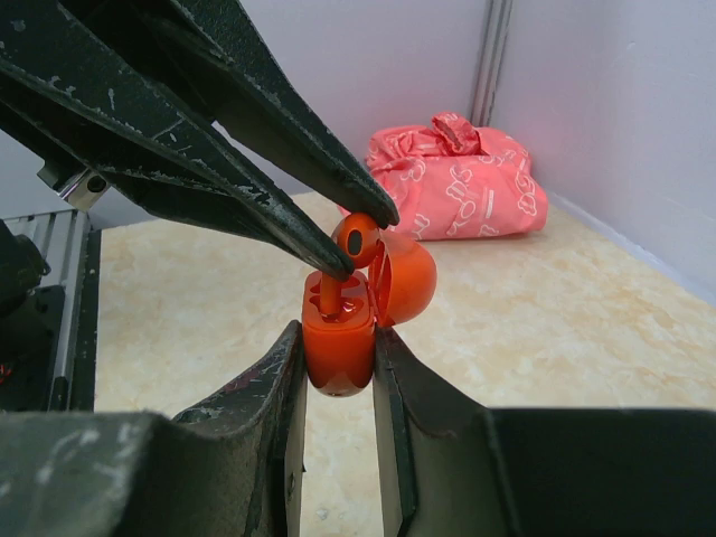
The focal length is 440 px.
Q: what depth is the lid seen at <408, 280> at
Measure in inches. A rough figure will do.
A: Approx. 5 inches
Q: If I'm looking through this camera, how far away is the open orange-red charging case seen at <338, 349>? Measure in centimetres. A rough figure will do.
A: Approx. 12 centimetres
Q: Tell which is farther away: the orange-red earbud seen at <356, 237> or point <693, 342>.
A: Point <693, 342>
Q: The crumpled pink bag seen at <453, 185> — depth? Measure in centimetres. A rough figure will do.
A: Approx. 62 centimetres
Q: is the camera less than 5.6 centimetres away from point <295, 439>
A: No
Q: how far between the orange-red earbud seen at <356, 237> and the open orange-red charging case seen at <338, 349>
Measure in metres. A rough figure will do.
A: Approx. 0.03 metres
